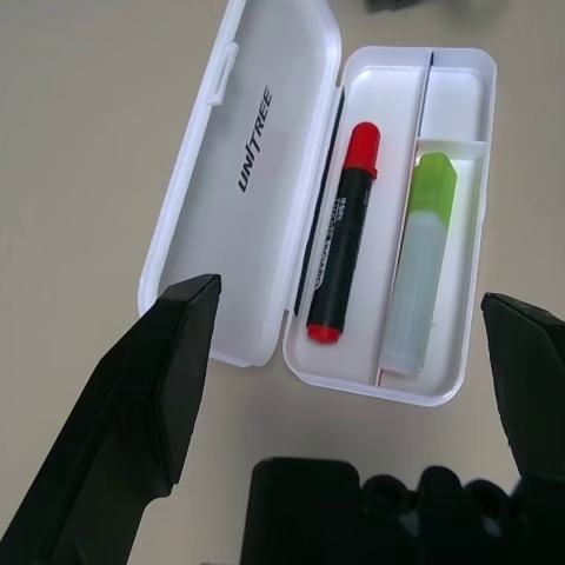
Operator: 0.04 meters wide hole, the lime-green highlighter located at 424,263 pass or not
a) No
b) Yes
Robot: b)
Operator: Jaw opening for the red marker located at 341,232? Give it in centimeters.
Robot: 1.7 centimeters
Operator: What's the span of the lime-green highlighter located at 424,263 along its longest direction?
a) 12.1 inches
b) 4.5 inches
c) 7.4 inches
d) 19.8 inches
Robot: b)
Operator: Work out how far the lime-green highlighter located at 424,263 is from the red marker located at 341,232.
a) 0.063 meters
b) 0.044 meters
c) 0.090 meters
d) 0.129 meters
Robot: b)
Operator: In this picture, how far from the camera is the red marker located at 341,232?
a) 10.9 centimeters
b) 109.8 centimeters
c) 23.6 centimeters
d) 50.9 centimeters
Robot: c)
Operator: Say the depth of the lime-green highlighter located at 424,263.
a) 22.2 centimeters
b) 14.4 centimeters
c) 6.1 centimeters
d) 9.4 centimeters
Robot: a)
